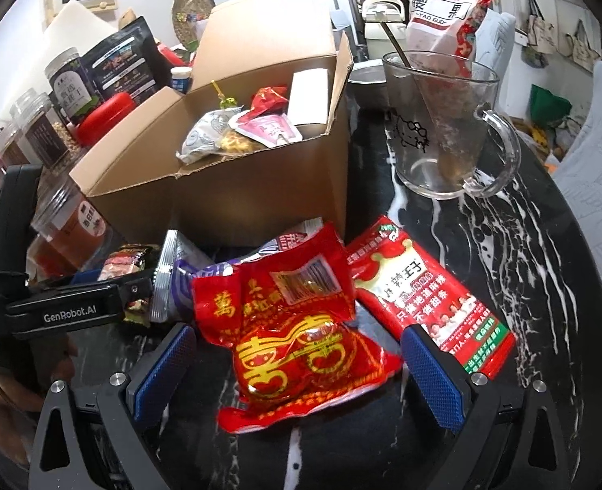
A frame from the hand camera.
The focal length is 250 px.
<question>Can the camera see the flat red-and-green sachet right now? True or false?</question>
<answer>true</answer>
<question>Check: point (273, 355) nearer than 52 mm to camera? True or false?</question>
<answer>false</answer>
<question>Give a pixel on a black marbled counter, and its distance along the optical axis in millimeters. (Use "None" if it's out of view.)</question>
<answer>(507, 233), 150 mm</answer>
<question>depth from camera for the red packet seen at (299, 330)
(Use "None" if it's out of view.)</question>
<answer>114 mm</answer>
